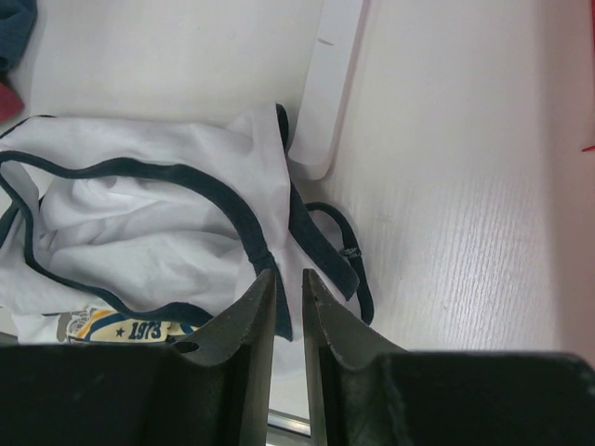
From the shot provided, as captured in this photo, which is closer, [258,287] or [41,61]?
[258,287]

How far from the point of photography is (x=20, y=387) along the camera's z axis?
31 mm

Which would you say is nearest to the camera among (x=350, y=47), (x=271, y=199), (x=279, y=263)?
(x=279, y=263)

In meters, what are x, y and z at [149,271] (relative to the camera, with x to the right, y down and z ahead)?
(-0.111, 0.034, 0.272)

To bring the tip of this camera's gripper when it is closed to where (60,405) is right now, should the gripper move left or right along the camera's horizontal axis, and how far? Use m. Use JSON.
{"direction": "left", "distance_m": 0.016}

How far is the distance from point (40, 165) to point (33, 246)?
61 millimetres

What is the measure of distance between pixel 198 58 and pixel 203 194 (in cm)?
13.5

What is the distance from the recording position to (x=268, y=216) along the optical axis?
0.229 metres

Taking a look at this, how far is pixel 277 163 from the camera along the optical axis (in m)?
0.237

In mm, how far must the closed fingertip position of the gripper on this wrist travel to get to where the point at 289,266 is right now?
66

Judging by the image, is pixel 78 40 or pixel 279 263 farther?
pixel 78 40

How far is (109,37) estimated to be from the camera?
1.081ft

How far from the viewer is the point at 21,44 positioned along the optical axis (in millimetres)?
343

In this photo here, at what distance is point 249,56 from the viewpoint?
0.972 feet

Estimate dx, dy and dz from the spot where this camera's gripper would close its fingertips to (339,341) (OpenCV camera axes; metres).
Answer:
(0.013, 0.005, -0.071)

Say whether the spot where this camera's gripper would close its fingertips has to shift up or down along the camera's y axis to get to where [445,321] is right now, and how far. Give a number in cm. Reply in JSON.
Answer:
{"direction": "down", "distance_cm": 5.1}

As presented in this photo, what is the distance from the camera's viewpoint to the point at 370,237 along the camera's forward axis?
0.278 m

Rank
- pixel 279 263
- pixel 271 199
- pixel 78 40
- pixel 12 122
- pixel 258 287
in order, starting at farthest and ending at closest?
pixel 12 122 > pixel 78 40 > pixel 271 199 > pixel 279 263 > pixel 258 287

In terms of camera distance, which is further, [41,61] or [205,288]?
[41,61]

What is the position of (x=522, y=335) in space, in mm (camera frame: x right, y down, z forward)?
(160, 78, 255)

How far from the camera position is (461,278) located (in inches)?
10.36

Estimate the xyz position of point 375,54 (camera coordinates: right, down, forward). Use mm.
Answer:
(58, -129, 271)

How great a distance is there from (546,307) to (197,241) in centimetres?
25.1

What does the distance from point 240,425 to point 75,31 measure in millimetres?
404

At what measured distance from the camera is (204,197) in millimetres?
253

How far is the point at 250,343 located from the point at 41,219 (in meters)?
0.286

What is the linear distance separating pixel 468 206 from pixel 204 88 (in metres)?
0.230
